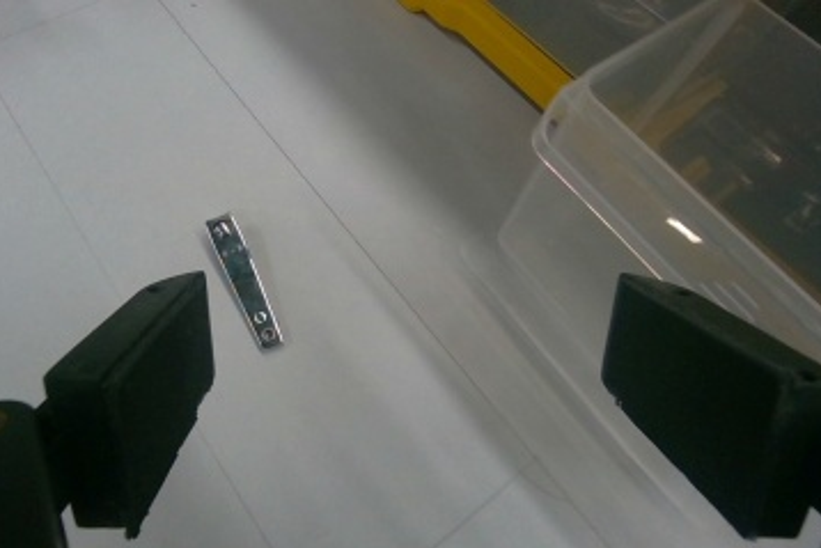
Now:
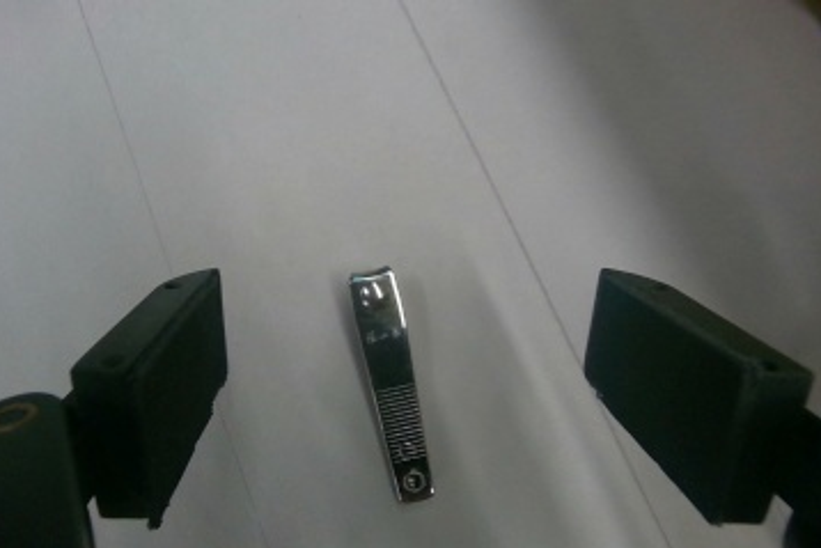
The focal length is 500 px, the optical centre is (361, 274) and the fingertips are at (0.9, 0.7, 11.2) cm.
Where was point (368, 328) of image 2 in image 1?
[223, 248]
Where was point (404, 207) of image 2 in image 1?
[237, 183]
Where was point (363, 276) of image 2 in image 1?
[214, 219]
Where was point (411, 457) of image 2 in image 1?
[263, 319]
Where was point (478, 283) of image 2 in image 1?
[293, 220]
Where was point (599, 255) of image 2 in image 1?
[373, 197]
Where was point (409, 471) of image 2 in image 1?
[264, 329]
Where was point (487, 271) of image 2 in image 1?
[296, 211]
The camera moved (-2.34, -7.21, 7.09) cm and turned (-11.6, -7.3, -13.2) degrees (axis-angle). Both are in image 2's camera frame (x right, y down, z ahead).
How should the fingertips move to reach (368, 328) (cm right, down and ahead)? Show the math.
Same point in image 1: (223, 248)
Lens distortion: small
Without the rotation = (223, 248) rotated by (11.6, 7.3, 13.2) degrees = (307, 122)
Disparity in y = 122 - 328 = -206 px
Pixels from centre = 122 - 274 = -152 px
Depth = (focal length × move down - pixels from centre × move ahead) / disparity = (500 × (-7.21) - (-152) × 7.09) / (-206) = (-3605 - (-1077.68)) / (-206) = -2527.32 / (-206) = 12.3 cm
Right of the camera = (x - centre x) × depth / focal length = (368 - 361) × 12.3 / 500 = 0.2 cm
Down from the camera = (y - centre y) × depth / focal length = (328 - 274) × 12.3 / 500 = 1.3 cm
Offset = (right, down, depth) - fingertips = (0.2, 1.3, 12.3) - (0.9, 0.7, 11.2) = (-0.7, 0.6, 1.1) cm
Would closing now pinch that exact spot? maybe
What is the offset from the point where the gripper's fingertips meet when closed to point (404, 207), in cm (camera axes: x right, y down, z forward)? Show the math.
Same point in image 1: (237, 183)
Lens distortion: small
Without the rotation = (237, 183) rotated by (11.6, 7.3, 13.2) degrees = (334, 56)
Disparity in y = 56 - 207 = -151 px
Pixels from centre = 56 - 274 = -218 px
Depth = (focal length × move down - pixels from centre × move ahead) / disparity = (500 × (-7.21) - (-218) × 7.09) / (-151) = (-3605 - (-1545.62)) / (-151) = -2059.38 / (-151) = 13.6 cm
Right of the camera = (x - centre x) × depth / focal length = (404 - 361) × 13.6 / 500 = 1.2 cm
Down from the camera = (y - centre y) × depth / focal length = (207 - 274) × 13.6 / 500 = -1.8 cm
Offset = (right, down, depth) - fingertips = (1.2, -1.8, 13.6) - (0.9, 0.7, 11.2) = (0.3, -2.5, 2.4) cm
Would closing now pinch that exact spot? no
